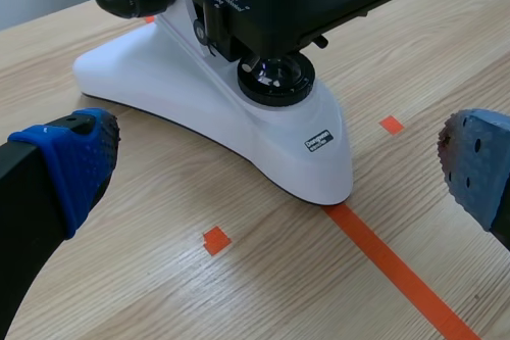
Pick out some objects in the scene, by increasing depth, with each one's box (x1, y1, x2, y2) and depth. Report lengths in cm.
orange tape strip: [204, 227, 232, 256], 32.4 cm
orange tape square: [379, 115, 404, 135], 40.7 cm

